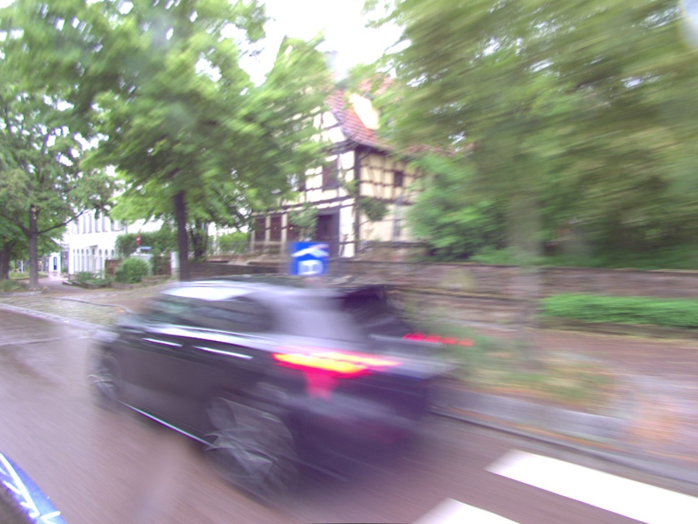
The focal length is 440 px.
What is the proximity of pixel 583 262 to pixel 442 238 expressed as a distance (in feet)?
11.2

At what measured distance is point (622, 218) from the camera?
8.71 metres

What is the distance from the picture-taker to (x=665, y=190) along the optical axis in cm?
764

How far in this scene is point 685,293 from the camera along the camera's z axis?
25.1 ft

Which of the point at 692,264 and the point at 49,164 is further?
the point at 49,164

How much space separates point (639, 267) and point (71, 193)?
27177 millimetres

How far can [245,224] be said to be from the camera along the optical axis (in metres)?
21.1

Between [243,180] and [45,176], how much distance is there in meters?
18.1

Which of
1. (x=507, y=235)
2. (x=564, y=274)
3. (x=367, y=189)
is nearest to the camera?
(x=564, y=274)

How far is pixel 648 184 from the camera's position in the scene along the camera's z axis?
7.47m

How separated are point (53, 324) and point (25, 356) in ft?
17.2

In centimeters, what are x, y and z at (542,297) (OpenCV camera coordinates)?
(422, 75, 935)

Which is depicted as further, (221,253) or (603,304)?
(221,253)

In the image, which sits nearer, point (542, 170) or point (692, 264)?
point (542, 170)

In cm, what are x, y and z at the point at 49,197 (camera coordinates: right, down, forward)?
(-1593, -334, 2357)

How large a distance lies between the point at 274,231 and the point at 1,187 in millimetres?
16373

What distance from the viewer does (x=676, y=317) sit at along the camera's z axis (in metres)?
7.13

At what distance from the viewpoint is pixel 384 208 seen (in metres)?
19.8

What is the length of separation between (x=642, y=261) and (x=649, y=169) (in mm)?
2193

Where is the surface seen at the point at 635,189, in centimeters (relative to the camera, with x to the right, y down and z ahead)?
(519, -127, 773)

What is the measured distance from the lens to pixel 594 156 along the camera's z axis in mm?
5472

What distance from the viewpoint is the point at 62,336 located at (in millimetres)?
10428

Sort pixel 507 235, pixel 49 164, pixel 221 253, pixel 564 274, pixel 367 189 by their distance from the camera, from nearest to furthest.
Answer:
pixel 564 274, pixel 507 235, pixel 367 189, pixel 49 164, pixel 221 253
